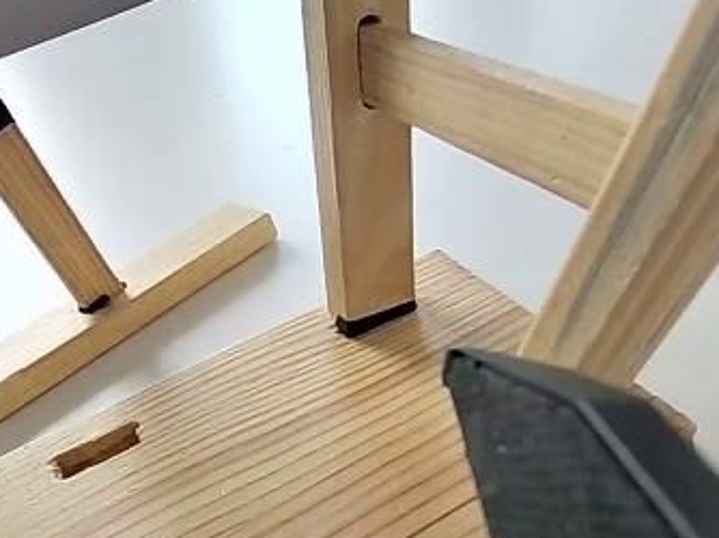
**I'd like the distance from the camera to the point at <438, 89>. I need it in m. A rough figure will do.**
0.21 meters

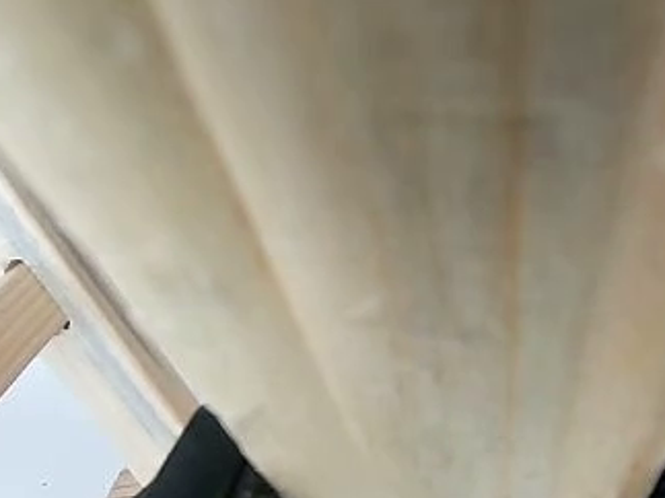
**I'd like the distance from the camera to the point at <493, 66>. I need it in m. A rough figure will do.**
0.04 meters

